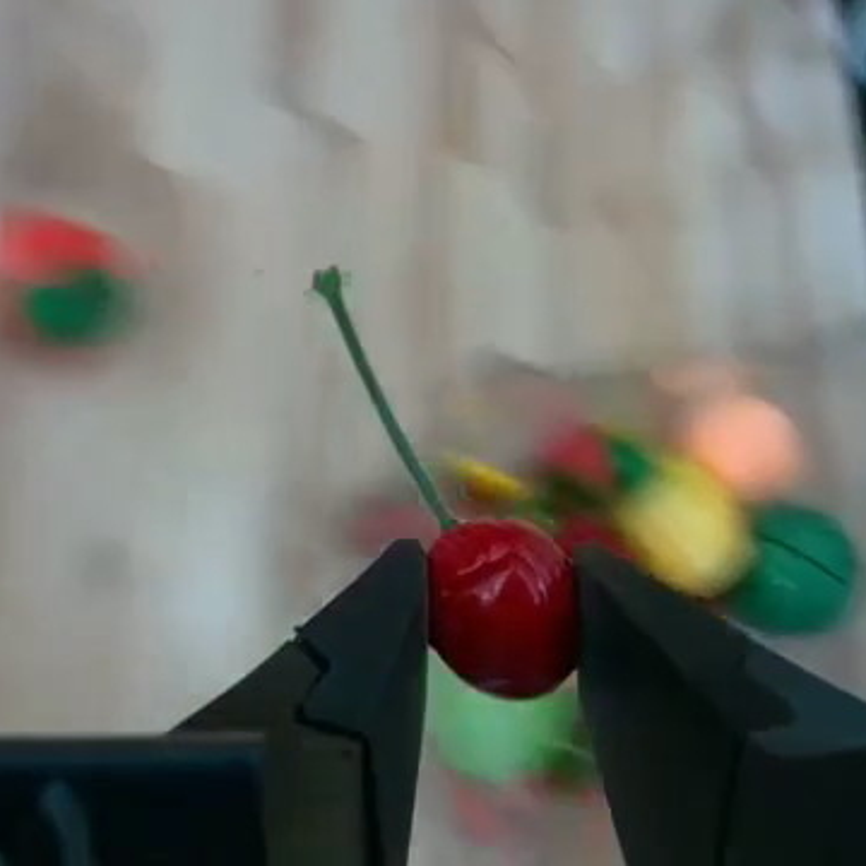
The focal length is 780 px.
With the bumpy green egg-shaped toy fruit located at [790, 600] as reference, answer right or left: where is the small cherry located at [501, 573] in the image?
left
If the gripper picked up the small cherry, would it bring it closer to the camera or farther from the camera to place it at the bumpy green egg-shaped toy fruit located at [790, 600]?
farther
Is the bumpy green egg-shaped toy fruit located at [790, 600] narrow enough to go between the gripper's fingers at their full opening of 8cm? Yes or no?
Yes.
